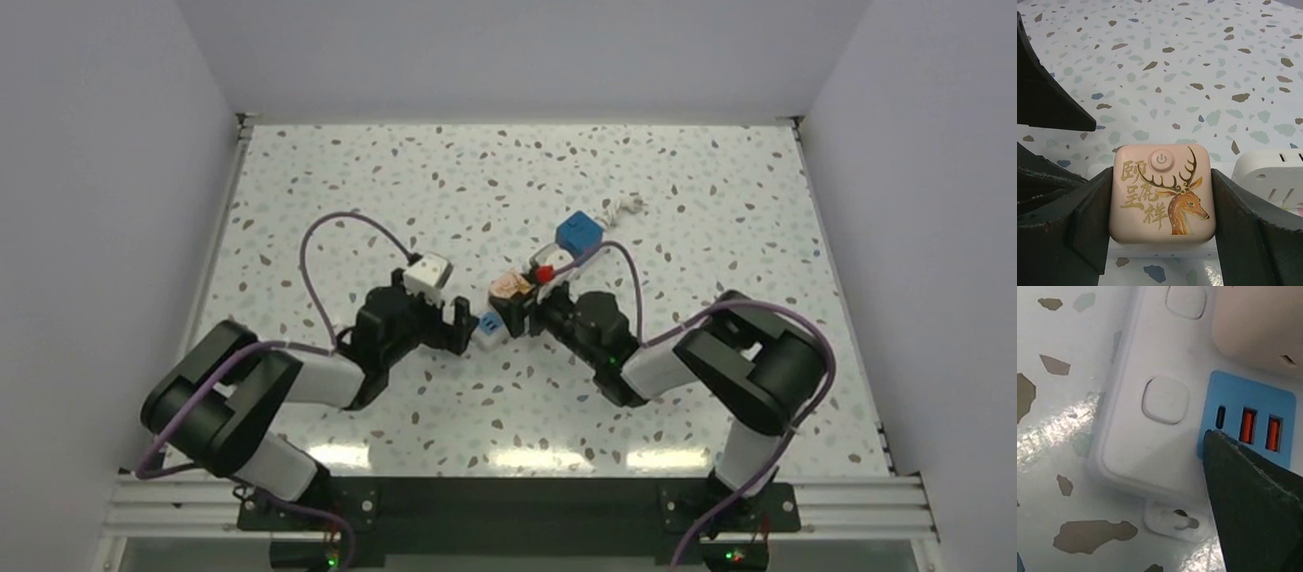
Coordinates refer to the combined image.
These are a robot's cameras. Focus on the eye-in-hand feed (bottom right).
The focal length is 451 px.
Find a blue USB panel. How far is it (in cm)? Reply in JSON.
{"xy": [1247, 426], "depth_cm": 15.8}
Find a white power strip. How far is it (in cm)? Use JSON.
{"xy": [1189, 316], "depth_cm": 16.8}
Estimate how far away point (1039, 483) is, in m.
0.171
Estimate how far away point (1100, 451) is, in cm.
14.8
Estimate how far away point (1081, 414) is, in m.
0.181
